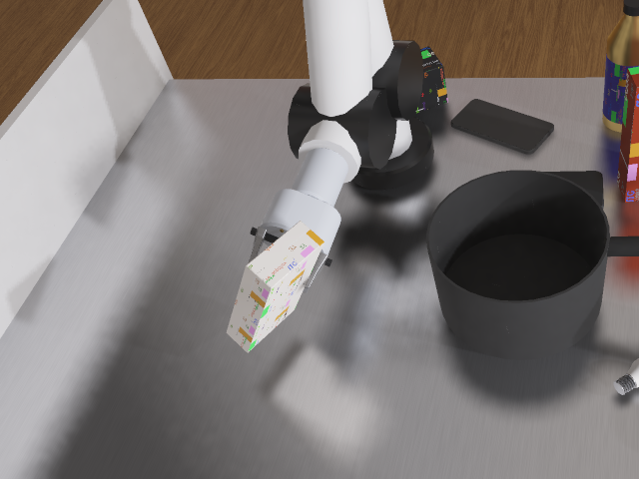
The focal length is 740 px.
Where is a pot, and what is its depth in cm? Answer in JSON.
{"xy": [521, 259], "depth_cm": 94.9}
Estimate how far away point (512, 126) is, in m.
1.11
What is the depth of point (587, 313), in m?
0.83
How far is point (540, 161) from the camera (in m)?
1.06
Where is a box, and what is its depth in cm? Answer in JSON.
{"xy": [273, 285], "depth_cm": 75.4}
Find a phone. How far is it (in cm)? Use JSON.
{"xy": [502, 126], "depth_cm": 111.6}
